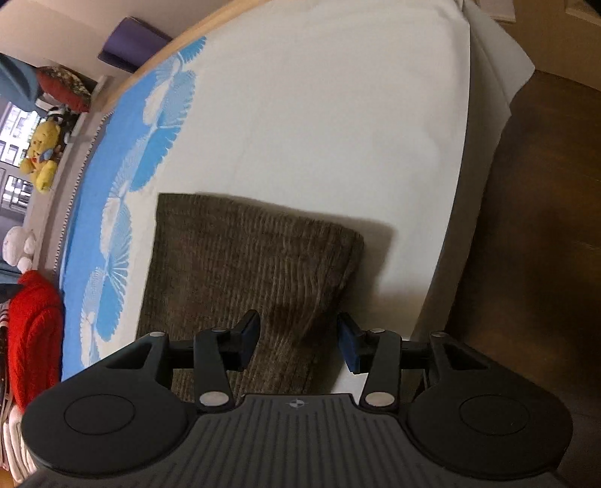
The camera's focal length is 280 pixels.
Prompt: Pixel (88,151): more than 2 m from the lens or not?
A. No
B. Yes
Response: A

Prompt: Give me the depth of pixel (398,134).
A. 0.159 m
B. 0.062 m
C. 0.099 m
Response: A

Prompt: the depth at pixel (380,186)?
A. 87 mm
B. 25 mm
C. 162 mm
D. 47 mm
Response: C

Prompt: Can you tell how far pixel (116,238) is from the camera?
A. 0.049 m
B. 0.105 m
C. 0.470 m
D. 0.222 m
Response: C

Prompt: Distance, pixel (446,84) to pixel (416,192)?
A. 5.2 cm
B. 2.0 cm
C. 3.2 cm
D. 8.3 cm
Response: D

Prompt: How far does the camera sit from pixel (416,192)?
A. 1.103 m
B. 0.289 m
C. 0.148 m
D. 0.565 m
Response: C

